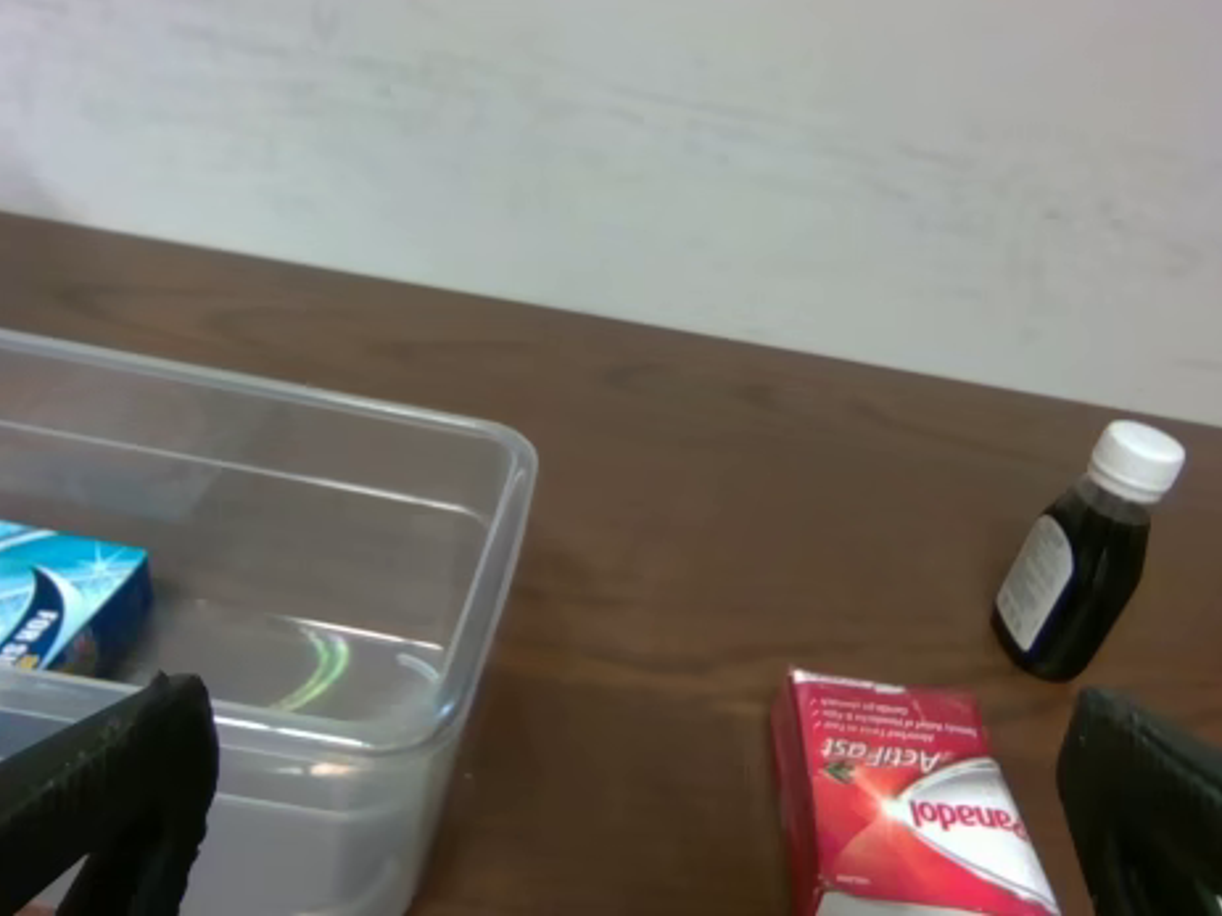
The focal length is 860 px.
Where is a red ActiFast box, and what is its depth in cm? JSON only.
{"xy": [903, 827], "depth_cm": 24.7}
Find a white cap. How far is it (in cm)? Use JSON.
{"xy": [1138, 455], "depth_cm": 32.6}
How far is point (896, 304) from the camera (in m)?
0.600
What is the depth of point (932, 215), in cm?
56.9
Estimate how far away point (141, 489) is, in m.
0.295
